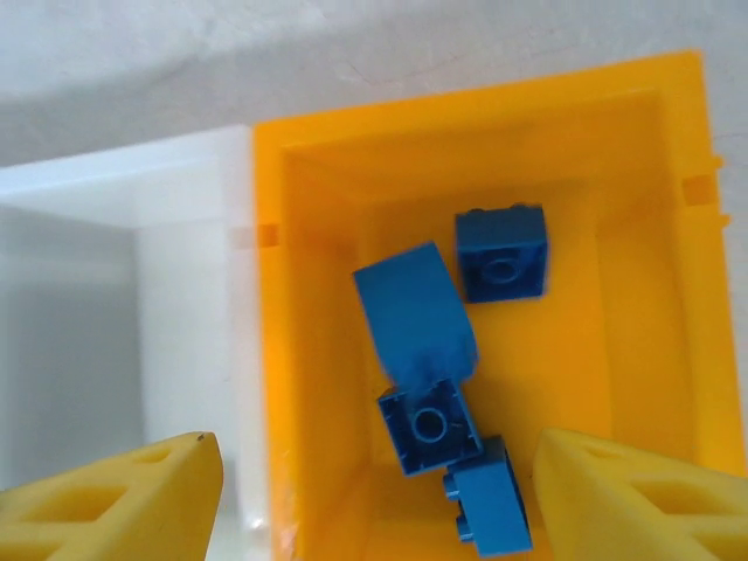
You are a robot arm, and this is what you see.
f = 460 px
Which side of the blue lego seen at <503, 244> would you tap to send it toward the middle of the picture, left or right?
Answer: right
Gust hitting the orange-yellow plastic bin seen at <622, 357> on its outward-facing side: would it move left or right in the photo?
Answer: left
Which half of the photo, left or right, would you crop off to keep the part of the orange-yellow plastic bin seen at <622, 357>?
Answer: left
